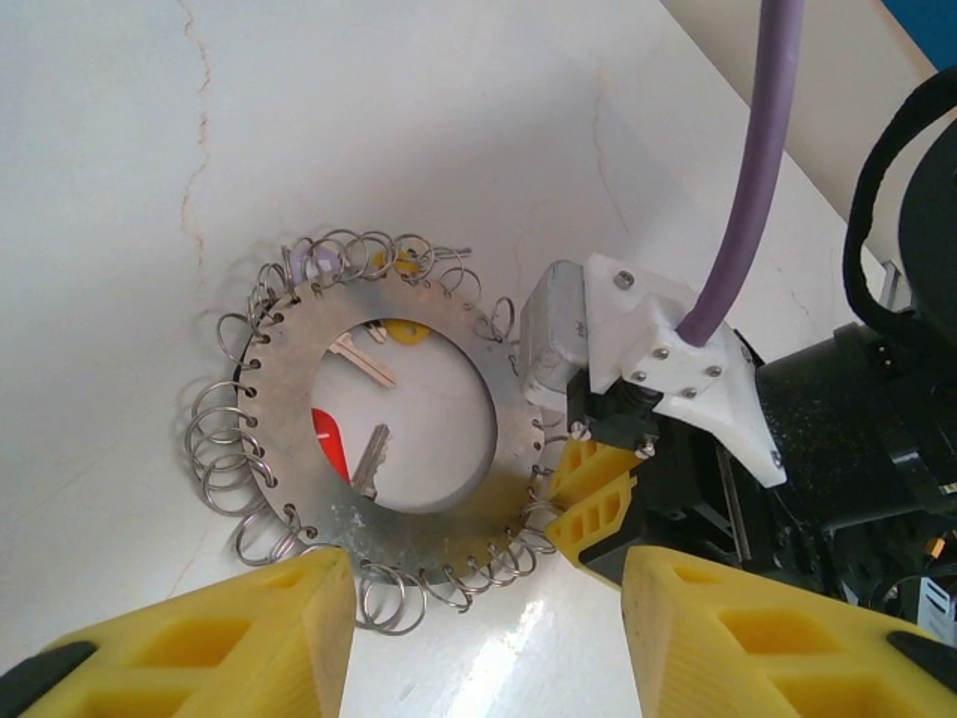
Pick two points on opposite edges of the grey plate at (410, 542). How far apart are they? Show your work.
Real size ≈ 13.3 cm
Opposite edges: (243, 374), (533, 463)
Size in pixels = √((533 − 243)² + (463 − 374)²) = 303 px
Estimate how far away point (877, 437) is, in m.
0.16
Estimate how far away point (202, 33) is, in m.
0.28
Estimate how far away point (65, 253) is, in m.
0.21
